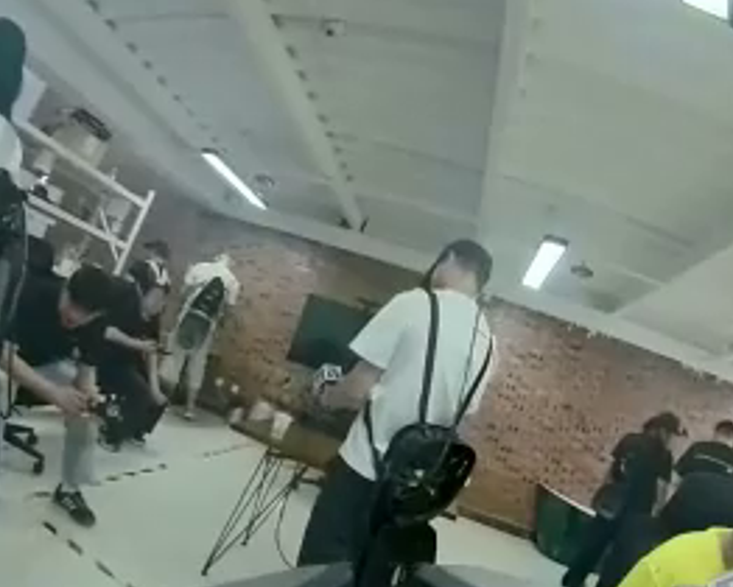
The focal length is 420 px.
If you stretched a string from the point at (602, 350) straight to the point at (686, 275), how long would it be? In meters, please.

About 1.715 m, straight-line.

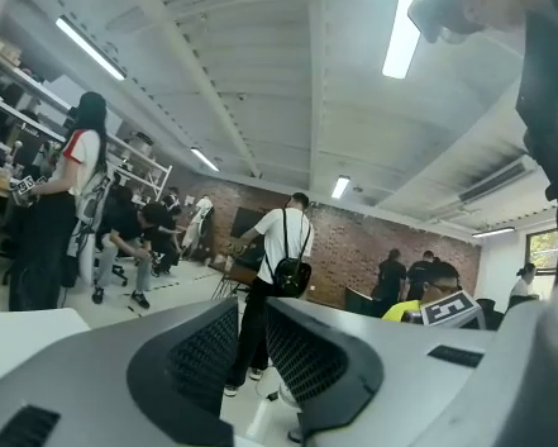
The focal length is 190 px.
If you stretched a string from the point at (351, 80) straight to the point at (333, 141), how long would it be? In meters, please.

About 1.245 m, straight-line.

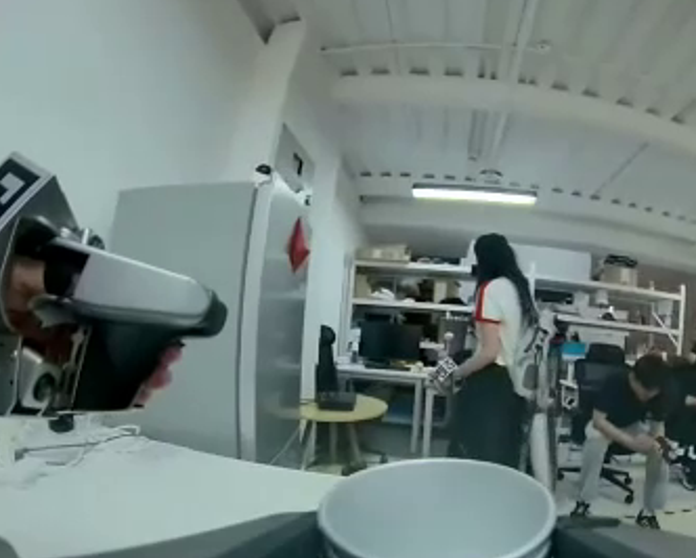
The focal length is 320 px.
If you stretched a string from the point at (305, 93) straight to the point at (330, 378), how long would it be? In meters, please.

About 2.118 m, straight-line.

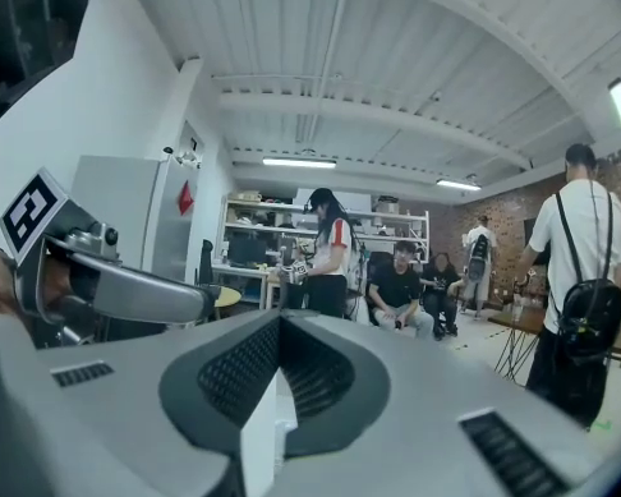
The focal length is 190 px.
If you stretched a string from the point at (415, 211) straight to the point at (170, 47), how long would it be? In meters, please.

About 5.671 m, straight-line.

